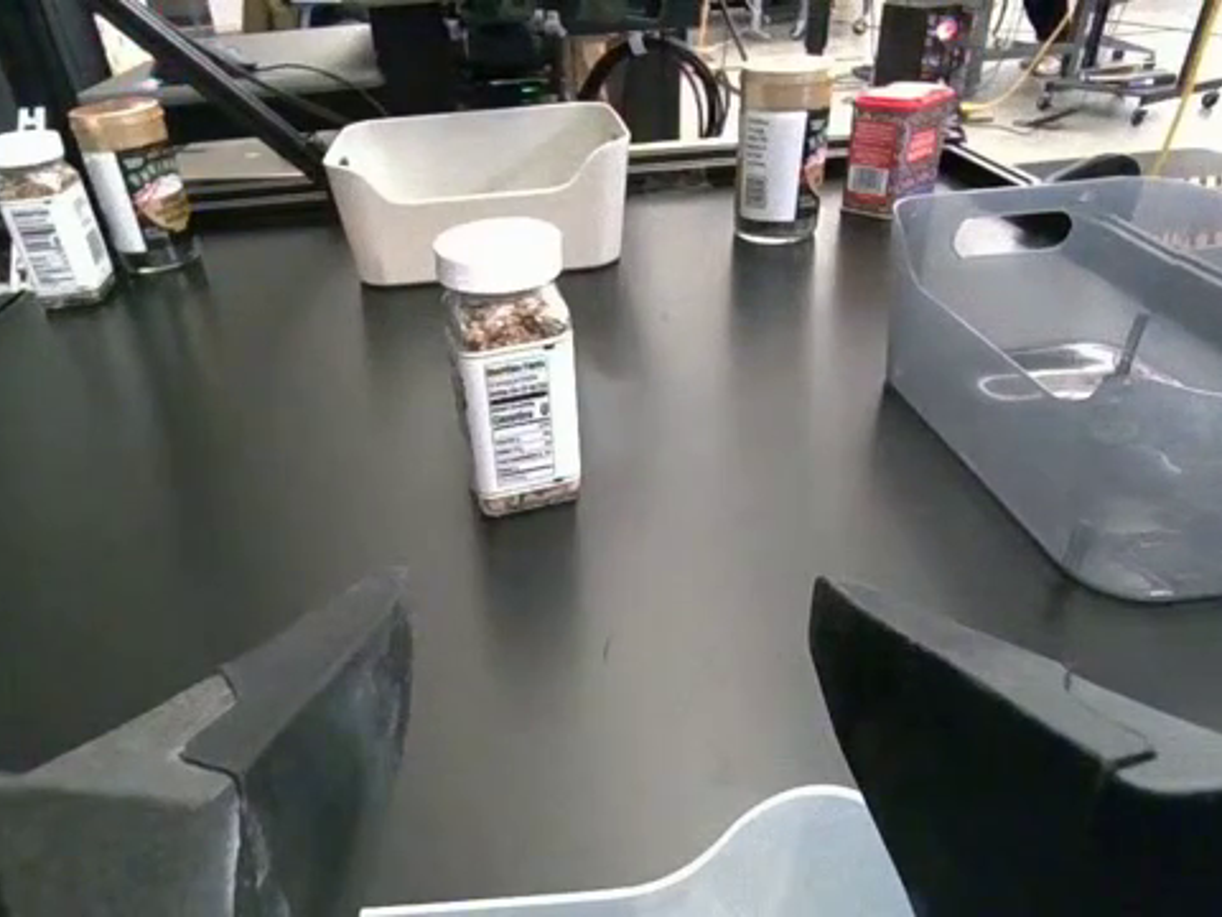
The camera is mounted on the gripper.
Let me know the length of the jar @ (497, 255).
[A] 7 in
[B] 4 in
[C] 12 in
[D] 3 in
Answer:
[B] 4 in
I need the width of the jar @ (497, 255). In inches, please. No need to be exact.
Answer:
2 in
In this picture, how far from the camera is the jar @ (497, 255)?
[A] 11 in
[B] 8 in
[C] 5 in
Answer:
[A] 11 in
